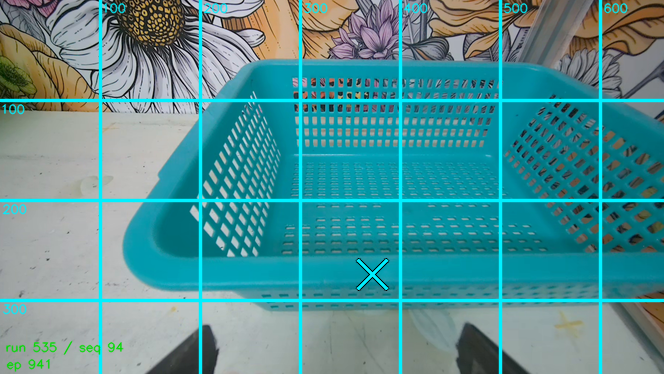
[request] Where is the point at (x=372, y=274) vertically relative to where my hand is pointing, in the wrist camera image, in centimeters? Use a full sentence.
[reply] To bring the jaws onto the point at (x=372, y=274) vertically in the wrist view, the gripper should travel 1.9 cm up.
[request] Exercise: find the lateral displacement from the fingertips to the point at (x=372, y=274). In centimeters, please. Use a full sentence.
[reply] The horizontal offset in the image from the tool tip to the point at (x=372, y=274) is 1.5 cm to the right.
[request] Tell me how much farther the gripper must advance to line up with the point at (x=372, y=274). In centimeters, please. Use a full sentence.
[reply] The point at (x=372, y=274) lies ahead of the gripper tips, along the gripper axis, by 1.2 cm.
